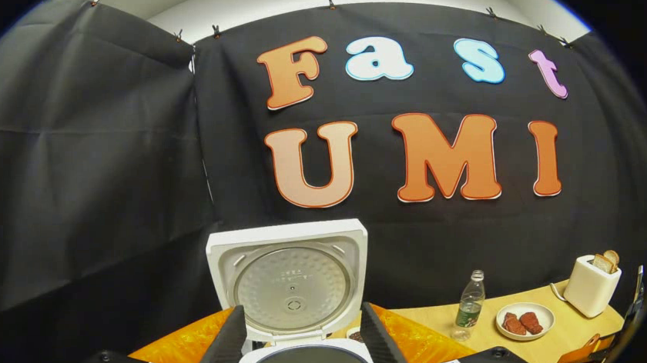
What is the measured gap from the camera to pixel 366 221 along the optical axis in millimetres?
781

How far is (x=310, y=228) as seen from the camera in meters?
0.340

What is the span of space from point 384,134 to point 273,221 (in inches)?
21.42

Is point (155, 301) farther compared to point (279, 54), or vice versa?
point (279, 54)

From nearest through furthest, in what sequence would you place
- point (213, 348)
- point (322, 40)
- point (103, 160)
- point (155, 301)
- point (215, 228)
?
point (213, 348), point (103, 160), point (155, 301), point (322, 40), point (215, 228)

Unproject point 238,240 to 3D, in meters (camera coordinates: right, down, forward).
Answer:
(-0.115, 0.089, 0.309)

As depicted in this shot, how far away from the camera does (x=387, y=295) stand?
2.461 ft

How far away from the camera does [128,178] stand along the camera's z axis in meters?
0.535

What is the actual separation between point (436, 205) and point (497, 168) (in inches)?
10.21

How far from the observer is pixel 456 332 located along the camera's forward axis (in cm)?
44.2

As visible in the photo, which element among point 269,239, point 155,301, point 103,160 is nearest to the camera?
point 269,239

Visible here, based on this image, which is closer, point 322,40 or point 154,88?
point 154,88

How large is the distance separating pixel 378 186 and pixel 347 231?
1.489 ft

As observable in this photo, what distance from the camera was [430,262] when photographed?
0.717 meters

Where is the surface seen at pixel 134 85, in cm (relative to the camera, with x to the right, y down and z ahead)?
(-62.5, -40.5, 59.9)

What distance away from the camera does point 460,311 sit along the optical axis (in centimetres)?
45.0

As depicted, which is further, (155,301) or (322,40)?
(322,40)

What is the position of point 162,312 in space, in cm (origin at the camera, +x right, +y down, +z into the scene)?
(-49.8, 45.7, 54.1)

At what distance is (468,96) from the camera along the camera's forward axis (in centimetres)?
68.0

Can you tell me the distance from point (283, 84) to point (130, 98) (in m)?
0.555

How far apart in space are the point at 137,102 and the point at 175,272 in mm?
673

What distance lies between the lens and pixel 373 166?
2.526 ft

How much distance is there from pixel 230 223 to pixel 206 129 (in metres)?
0.470
